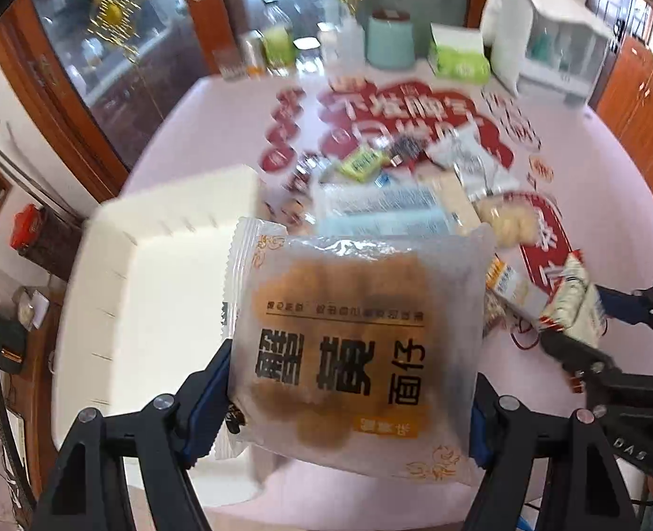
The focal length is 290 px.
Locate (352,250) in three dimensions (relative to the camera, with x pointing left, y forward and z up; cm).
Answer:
(-0.9, 9.9, 0.5)

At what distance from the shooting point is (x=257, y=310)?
101 mm

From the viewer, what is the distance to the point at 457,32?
46.2 cm

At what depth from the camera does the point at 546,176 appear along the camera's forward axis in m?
0.37

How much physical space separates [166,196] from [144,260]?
4.48 inches

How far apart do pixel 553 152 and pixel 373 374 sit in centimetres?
57.8

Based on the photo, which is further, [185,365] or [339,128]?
[339,128]

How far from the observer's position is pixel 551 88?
0.43 m

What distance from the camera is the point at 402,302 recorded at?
0.09 meters

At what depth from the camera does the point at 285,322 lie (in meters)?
0.10

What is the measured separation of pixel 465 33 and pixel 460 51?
64mm

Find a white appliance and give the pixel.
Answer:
(547, 38)

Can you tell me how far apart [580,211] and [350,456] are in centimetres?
50.0

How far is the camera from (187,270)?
0.34 m

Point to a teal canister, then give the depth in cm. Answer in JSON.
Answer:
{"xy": [389, 38], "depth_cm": 47.9}

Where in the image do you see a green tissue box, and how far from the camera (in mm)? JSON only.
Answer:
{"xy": [458, 56], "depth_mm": 475}

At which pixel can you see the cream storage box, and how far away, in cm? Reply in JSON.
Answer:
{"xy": [146, 288], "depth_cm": 33.9}

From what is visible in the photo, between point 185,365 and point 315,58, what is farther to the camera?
point 315,58

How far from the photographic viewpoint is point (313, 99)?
50.5 cm

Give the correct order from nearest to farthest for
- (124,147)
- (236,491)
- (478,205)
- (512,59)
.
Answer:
(236,491), (478,205), (512,59), (124,147)

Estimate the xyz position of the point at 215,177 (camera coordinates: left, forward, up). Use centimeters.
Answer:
(12.2, 29.2, 9.6)
